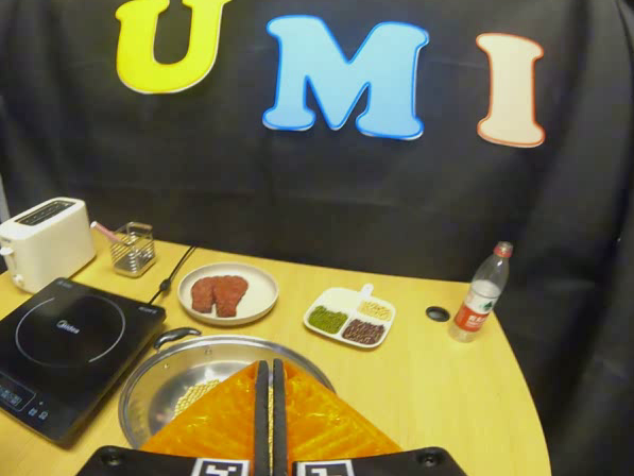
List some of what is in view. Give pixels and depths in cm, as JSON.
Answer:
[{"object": "induction cooktop", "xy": [60, 355], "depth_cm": 37.6}, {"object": "pot", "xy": [198, 379], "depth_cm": 44.8}, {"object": "bottle", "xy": [479, 292], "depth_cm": 57.2}, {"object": "divided dish", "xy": [350, 318], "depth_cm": 65.3}, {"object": "worktop", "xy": [442, 395], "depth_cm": 48.7}, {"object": "plate", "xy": [261, 293], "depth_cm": 70.8}]

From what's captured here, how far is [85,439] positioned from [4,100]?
1062mm

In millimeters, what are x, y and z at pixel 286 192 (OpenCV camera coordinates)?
(-71, -120, 789)

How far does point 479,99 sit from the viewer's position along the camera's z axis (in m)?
0.64

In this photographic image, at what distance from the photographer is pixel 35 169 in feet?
2.43

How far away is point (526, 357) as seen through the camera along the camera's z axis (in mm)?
828

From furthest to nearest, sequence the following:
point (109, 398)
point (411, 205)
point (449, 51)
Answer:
point (411, 205) → point (449, 51) → point (109, 398)

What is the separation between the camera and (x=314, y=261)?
866 millimetres

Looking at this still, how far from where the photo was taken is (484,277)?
56.8 cm

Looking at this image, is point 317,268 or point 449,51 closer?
point 449,51

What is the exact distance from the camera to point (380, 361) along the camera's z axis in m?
0.56

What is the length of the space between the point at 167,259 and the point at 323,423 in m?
0.78

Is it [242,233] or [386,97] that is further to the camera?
[242,233]

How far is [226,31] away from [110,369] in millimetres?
782

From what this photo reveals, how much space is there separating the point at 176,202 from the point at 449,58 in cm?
77.1

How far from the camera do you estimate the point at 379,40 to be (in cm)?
60.3

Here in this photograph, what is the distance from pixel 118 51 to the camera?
2.044 ft

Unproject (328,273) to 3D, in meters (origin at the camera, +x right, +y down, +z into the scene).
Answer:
(0.030, 0.099, 0.827)
